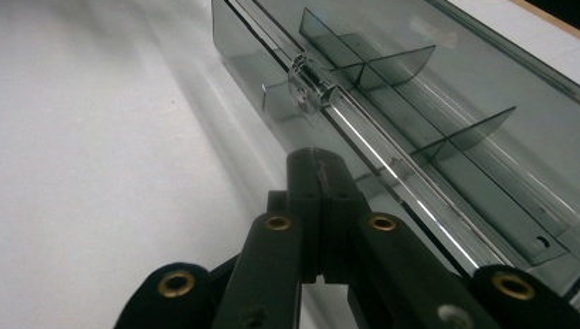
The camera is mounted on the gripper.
- the small round clasp seen at <304, 84> distance to camera: 11 centimeters
- point <135, 220> depth value: 12 centimeters
- point <236, 214> z-depth: 13 centimeters
- the small round clasp seen at <304, 84> to point <65, 168> dist: 10 centimeters
- point <244, 148> z distance from camera: 15 centimeters
